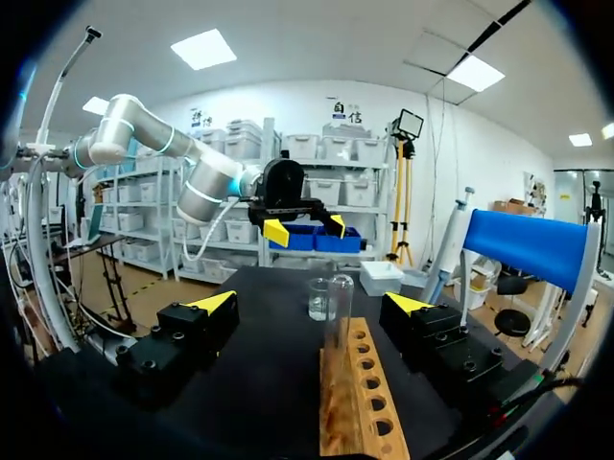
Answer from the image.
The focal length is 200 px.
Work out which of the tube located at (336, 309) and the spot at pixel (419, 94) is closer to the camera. the tube located at (336, 309)
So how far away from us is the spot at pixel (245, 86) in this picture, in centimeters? ~223.3 centimeters
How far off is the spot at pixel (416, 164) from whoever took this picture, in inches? ~88.7 inches
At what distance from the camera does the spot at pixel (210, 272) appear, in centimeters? ~195.9 centimeters
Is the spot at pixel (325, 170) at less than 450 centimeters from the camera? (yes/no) yes
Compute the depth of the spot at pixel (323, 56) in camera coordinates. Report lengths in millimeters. ~1682 millimeters
